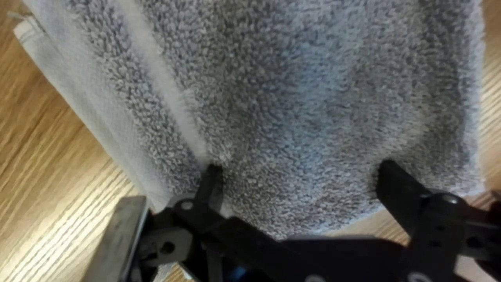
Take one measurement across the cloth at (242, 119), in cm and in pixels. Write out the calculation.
Physical size ≈ 20.1 cm
Edge pixels: (81, 119), (479, 119)
Apparent size = 479 − 81 = 398 px
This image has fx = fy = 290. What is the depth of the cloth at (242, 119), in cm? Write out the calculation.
Depth = focal length × physical size / apparent size = 290 × 20.1 / 398 = 14.6 cm
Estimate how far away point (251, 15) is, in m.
0.126
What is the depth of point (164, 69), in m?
0.137
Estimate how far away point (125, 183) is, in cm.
17.1
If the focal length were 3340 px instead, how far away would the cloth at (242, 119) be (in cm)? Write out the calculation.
Depth = focal length × physical size / apparent size = 3340 × 20.1 / 398 = 168.7 cm
